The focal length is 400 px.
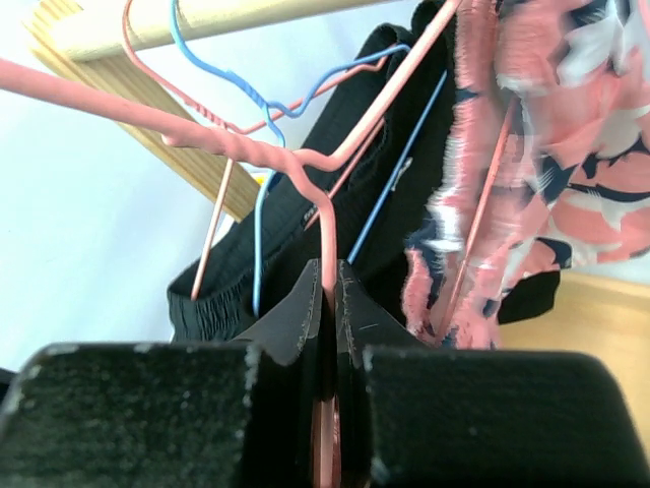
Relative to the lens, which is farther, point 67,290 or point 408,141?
point 67,290

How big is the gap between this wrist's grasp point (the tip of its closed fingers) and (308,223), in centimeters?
17.7

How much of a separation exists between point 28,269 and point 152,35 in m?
0.64

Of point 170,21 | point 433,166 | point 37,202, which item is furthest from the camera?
point 37,202

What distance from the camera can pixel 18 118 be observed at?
0.66 m

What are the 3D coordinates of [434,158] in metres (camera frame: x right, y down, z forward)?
(0.087, -0.073, 0.323)

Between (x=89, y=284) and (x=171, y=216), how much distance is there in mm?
237

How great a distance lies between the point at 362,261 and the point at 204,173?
0.576 feet

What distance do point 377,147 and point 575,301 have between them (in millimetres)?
399

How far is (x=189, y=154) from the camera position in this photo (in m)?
0.35

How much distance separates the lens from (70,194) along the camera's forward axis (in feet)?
2.40

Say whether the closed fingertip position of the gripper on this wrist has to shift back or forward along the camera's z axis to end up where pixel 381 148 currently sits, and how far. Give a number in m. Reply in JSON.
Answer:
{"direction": "forward", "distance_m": 0.179}

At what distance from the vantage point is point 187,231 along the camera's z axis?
96.1cm

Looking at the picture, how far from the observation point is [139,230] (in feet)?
2.80

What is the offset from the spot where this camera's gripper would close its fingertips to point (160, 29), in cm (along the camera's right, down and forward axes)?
(-9.4, -13.9, 6.8)

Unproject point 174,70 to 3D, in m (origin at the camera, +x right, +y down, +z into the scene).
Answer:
(-0.287, -0.324, 0.713)

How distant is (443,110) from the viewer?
33.5 centimetres

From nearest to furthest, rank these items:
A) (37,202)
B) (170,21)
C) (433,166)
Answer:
1. (170,21)
2. (433,166)
3. (37,202)

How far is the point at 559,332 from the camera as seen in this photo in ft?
1.79

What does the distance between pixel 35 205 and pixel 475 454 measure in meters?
0.85

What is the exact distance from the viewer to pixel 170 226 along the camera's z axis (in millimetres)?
919

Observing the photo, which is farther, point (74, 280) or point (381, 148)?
point (74, 280)

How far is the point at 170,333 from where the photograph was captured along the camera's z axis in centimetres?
92.0

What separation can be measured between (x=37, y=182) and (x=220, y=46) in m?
0.41

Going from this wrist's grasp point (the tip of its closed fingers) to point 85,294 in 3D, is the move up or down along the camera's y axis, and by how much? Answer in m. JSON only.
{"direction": "down", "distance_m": 0.078}

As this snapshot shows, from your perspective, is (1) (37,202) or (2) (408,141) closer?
(2) (408,141)

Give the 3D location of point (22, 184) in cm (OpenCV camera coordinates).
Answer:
(-53.2, -10.7, 66.6)
